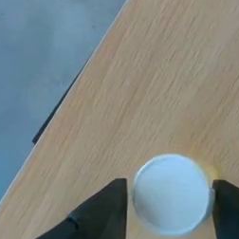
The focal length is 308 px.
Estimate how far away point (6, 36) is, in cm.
120.6
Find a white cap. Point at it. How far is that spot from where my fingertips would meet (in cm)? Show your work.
Where the fingertips would meet: at (175, 194), depth ≈ 11.0 cm
White cap: at (145, 216), depth ≈ 9.8 cm
Forward = object depth − fingertip depth = 9.8 − 11.0 = -1.2 cm
Right of the fingertips ≈ -1.1 cm
Down from the fingertips ≈ 0.5 cm
Straight-line distance = √(forward² + right² + down²) = √((-1.2)² + (-1.1)² + 0.5²) = 1.7 cm
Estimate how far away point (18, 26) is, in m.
1.20
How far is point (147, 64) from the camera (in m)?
0.16
